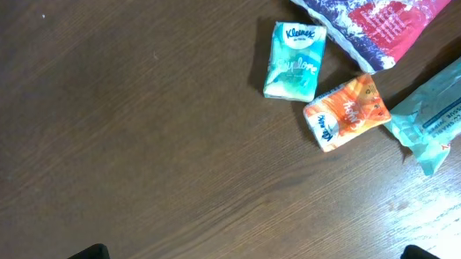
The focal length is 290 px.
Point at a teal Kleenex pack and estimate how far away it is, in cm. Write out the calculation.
Pixel: (295, 59)
Opposite edges: (288, 99), (301, 23)
Size in pixels = sqrt((301 - 288)^2 + (99 - 23)^2) = 77 px
Physical size ≈ 7.5 cm
Distance = focal length * physical size / size in pixels = 290 * 7.5 / 77 = 28.2 cm
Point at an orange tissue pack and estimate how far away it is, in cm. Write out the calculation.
Pixel: (346, 111)
Opposite edges: (312, 130), (379, 95)
Size in pixels = sqrt((379 - 312)^2 + (130 - 95)^2) = 76 px
Physical size ≈ 7.4 cm
Distance = focal length * physical size / size in pixels = 290 * 7.4 / 76 = 28.2 cm
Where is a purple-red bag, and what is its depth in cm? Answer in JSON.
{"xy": [369, 20], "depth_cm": 25.2}
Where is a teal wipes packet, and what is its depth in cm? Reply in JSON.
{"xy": [452, 104], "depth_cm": 27.4}
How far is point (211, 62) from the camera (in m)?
0.32
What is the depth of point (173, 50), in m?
0.32
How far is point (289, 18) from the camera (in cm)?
31.1
